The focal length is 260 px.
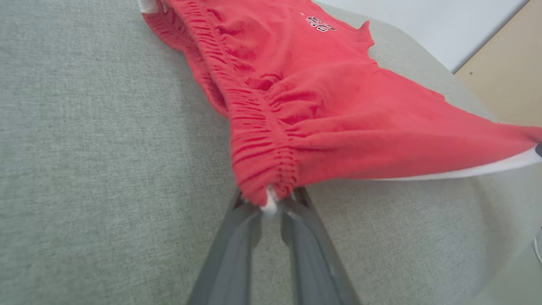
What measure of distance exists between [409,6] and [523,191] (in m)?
0.672

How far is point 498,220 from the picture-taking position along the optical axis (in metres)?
0.280

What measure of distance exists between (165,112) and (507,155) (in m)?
0.279

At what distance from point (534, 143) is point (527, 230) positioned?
142 millimetres

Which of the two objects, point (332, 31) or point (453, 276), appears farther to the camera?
point (332, 31)

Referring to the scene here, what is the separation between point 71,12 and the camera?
17.1 cm

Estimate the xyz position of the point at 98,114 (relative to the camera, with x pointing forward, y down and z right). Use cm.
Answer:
(13.5, -2.1, -9.5)

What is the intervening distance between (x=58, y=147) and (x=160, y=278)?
0.080m

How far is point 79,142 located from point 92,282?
68 millimetres

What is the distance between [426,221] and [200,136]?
0.199 meters

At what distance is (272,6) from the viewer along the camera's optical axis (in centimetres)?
26.1

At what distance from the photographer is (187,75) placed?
0.182m

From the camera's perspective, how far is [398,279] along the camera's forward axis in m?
0.172

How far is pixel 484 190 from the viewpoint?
29.6 centimetres

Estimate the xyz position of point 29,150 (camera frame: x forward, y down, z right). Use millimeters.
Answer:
(111, -1, -113)

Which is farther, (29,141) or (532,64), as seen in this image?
(532,64)

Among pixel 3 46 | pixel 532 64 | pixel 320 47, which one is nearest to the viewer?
pixel 3 46

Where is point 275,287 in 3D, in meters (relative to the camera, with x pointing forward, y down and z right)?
(0.130, 0.071, 0.002)

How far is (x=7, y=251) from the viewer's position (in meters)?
0.089

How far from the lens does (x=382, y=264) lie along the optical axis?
172 millimetres

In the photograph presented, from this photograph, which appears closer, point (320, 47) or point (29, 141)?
point (29, 141)

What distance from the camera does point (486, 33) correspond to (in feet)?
3.389

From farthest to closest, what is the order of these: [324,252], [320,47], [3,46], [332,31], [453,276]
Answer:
[332,31]
[320,47]
[453,276]
[3,46]
[324,252]
